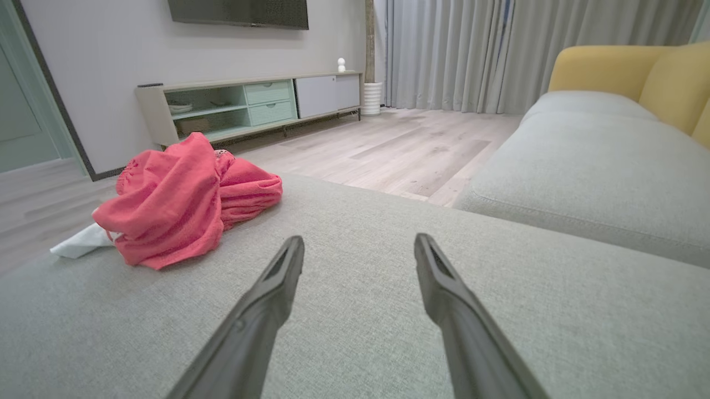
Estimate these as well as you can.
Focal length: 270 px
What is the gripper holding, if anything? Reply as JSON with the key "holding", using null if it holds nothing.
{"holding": null}

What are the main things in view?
Red cloth, sofa, low cabinet, wall-mounted screen, curtains, white pot, gripper fingers

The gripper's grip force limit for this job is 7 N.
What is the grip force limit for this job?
7 N

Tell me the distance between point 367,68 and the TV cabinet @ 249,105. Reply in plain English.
That's roughly 1.76 meters.

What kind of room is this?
It looks like a living room.

